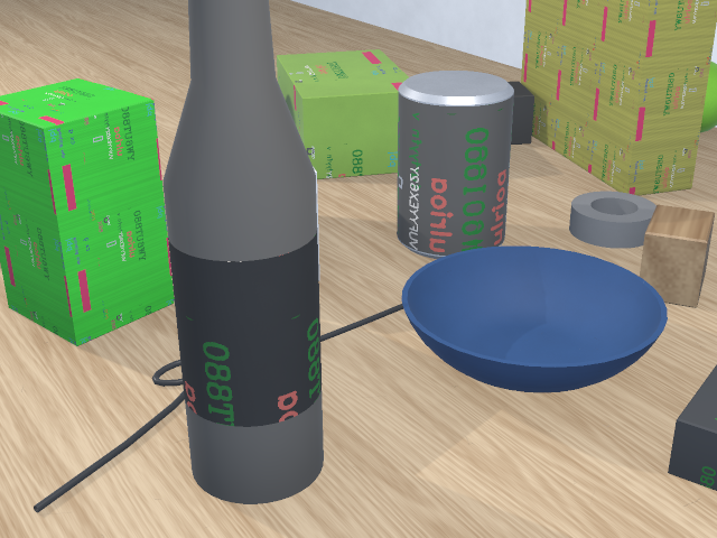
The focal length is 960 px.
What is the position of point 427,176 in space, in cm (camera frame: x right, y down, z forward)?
(4.4, -5.9, 61.2)

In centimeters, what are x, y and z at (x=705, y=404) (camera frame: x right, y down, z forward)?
(15.4, 6.0, 42.8)

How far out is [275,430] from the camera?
400 mm

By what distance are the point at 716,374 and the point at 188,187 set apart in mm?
260

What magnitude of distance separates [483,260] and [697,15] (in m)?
0.274

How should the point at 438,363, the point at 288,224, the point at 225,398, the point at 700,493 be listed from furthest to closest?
the point at 438,363 > the point at 700,493 > the point at 225,398 > the point at 288,224

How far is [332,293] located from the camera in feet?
1.949

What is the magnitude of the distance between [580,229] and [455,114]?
0.135m

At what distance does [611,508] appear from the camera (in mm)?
410

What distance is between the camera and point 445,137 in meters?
0.596

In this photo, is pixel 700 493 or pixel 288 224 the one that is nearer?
pixel 288 224

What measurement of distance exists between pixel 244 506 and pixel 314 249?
117 millimetres

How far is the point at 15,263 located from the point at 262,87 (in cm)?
26.3

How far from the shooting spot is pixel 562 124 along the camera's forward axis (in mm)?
815

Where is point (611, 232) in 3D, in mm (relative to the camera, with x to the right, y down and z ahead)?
(169, -24, 647)

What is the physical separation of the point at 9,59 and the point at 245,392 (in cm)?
90.6

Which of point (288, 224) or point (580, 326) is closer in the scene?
point (288, 224)

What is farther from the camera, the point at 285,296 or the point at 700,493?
the point at 700,493

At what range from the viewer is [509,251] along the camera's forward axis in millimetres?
564

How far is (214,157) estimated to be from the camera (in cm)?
35.3

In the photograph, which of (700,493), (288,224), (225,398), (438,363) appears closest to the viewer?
(288,224)

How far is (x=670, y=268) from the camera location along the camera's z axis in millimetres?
568

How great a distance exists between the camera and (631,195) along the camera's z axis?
0.687 meters
